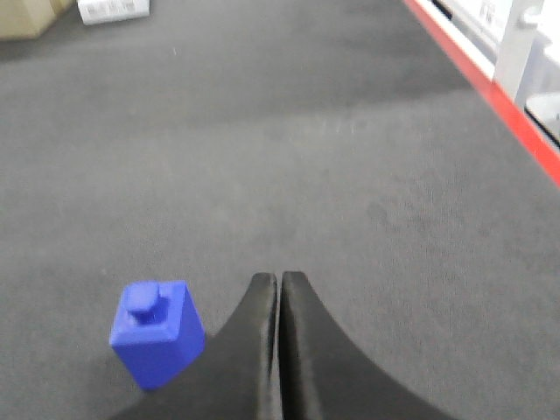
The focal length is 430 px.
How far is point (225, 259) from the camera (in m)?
0.42
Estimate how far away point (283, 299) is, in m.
0.11
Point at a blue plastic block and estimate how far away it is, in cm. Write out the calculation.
Location: (156, 337)
Edges: (113, 348), (198, 314)
Span in the image = √((198 - 113)² + (348 - 314)²) = 92 px
Real span ≈ 6.4 cm
Distance from the camera = focal length × real span / span in the image = 430 × 6.4 / 92 = 29.9 cm
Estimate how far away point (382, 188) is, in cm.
47.3
